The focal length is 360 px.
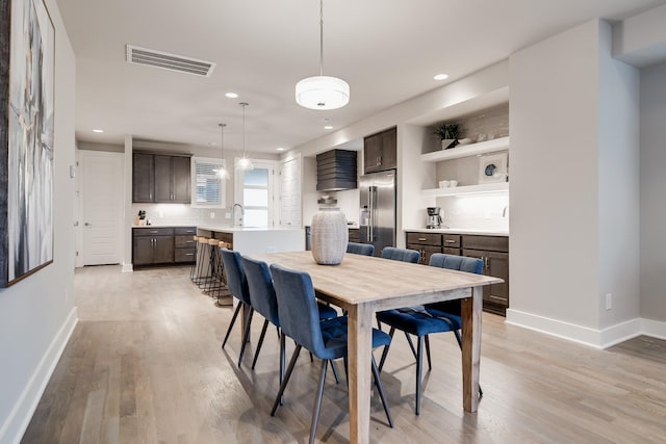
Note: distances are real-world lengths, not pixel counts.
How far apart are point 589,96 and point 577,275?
4.99 ft

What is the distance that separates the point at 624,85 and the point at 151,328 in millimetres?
4919

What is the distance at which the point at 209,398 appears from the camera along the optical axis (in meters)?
2.15

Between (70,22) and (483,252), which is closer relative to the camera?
(70,22)

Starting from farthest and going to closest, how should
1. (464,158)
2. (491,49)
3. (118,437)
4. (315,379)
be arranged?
1. (464,158)
2. (491,49)
3. (315,379)
4. (118,437)

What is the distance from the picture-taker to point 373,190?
570 centimetres

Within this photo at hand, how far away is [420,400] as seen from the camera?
208cm

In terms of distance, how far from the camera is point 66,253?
3.26 meters

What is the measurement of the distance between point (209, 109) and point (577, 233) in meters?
4.90

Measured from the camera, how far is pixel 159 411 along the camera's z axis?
2010 millimetres

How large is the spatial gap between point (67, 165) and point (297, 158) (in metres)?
5.31

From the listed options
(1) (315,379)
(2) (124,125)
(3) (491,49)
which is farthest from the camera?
(2) (124,125)

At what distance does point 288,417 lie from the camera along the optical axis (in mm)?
1949

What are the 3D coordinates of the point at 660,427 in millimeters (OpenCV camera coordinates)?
(1671, 1052, 1854)

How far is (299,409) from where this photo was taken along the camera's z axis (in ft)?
6.68

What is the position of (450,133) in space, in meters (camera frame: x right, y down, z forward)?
(1.62, -1.22, 5.03)

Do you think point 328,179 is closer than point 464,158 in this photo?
No

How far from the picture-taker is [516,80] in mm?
3588

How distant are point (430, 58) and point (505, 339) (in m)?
2.80

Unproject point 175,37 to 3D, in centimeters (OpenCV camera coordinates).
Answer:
(-143, -167, 329)

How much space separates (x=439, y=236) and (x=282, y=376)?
2887 millimetres

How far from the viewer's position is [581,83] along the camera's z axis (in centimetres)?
311

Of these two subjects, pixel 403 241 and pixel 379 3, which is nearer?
pixel 379 3
